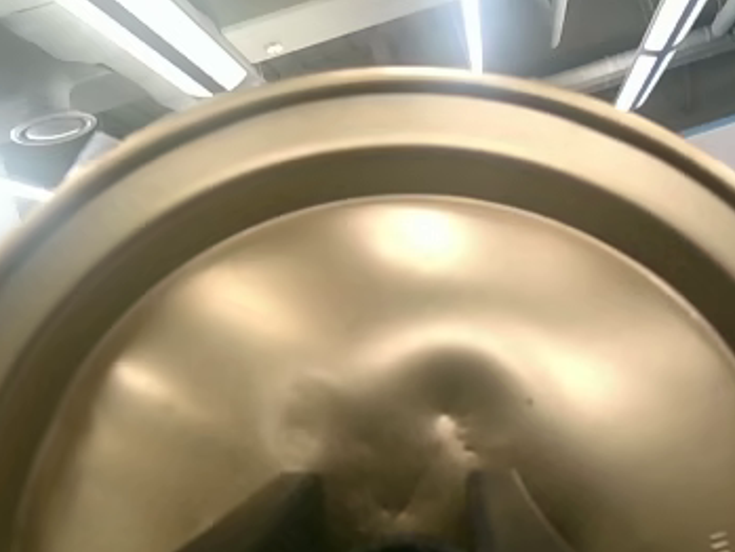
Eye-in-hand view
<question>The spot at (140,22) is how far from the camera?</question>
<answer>About 1.69 metres</answer>
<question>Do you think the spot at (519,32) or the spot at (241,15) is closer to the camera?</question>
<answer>The spot at (241,15)</answer>
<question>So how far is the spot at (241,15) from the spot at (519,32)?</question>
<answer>About 1.12 metres</answer>
